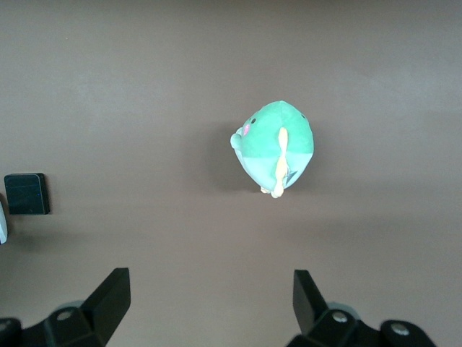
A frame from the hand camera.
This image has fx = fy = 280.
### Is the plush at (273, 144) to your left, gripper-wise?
no

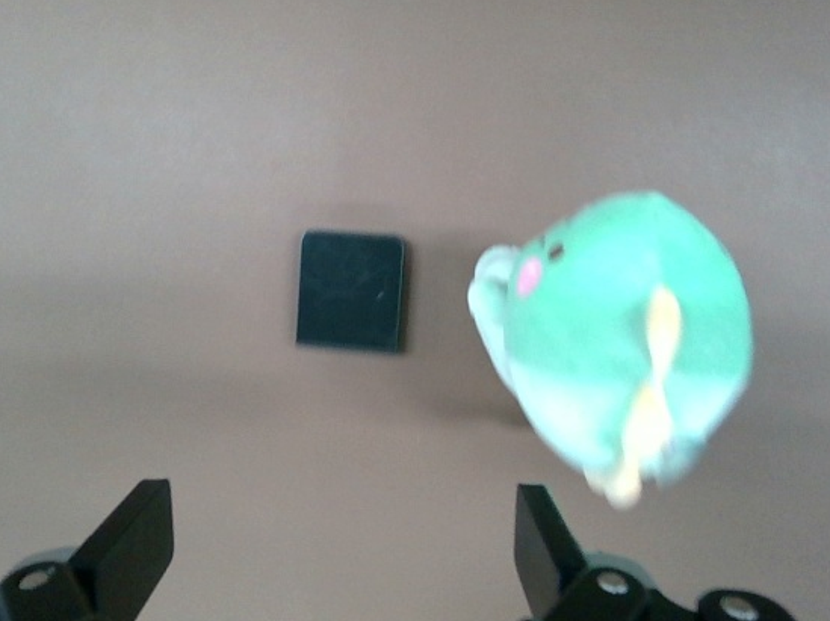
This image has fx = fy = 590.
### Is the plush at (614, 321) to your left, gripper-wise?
no

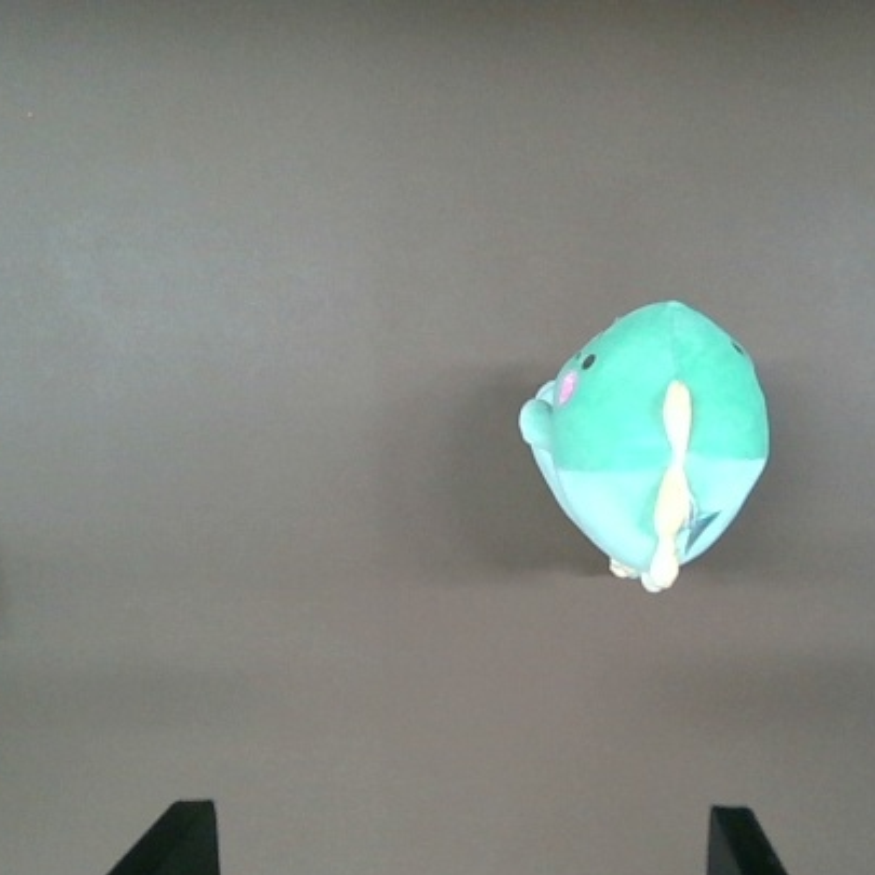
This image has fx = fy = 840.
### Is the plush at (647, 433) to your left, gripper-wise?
no

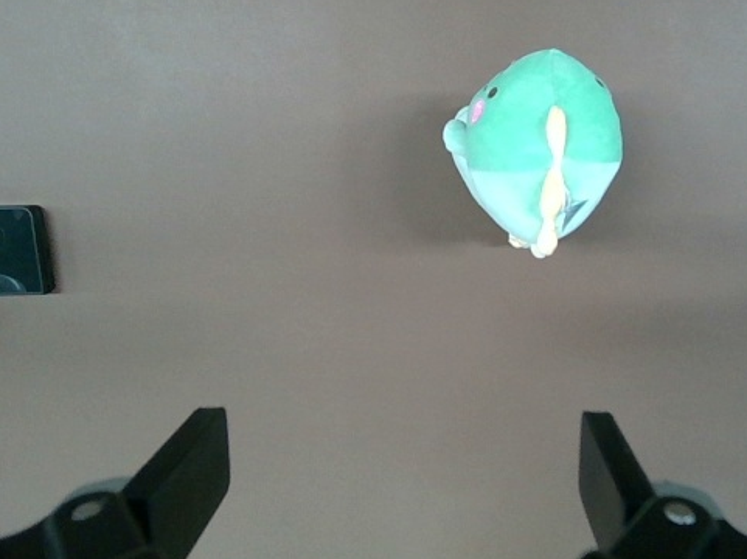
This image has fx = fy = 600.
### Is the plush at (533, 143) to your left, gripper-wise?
no

